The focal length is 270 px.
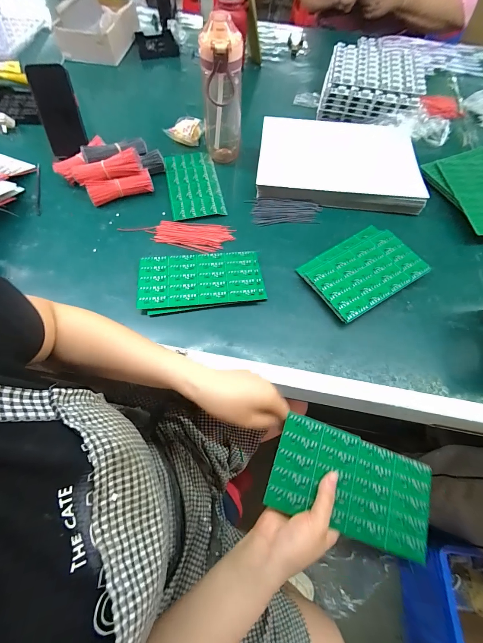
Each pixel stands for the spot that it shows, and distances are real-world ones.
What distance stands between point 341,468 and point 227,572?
0.529 ft

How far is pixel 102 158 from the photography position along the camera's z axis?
1.692ft

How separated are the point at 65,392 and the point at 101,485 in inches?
3.16

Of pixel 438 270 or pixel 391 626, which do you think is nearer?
pixel 438 270

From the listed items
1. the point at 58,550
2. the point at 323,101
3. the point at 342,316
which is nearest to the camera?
the point at 58,550

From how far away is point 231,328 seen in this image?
43.9 centimetres

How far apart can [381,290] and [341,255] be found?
0.297 ft

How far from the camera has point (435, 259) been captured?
0.501m

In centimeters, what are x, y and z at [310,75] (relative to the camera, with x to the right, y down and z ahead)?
(19.7, -70.3, 78.1)

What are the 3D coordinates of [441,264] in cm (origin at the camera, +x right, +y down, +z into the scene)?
(36.6, -10.4, 50.0)

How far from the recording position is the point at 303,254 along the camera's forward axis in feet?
1.626

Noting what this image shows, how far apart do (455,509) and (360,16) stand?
4.958 feet

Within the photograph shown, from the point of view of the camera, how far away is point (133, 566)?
8.18 inches

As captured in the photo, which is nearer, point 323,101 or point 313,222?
point 313,222

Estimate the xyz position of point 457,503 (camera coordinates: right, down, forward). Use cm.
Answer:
(55.1, 46.5, 69.7)

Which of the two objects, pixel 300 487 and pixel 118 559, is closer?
pixel 118 559

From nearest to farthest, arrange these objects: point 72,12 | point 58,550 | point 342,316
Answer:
point 58,550
point 342,316
point 72,12

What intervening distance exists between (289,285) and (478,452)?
72.5cm

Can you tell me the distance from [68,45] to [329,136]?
756 millimetres

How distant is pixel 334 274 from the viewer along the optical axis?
45.3 cm

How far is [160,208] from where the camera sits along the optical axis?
538 millimetres

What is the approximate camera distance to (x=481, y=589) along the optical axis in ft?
2.611

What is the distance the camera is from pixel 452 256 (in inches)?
19.96
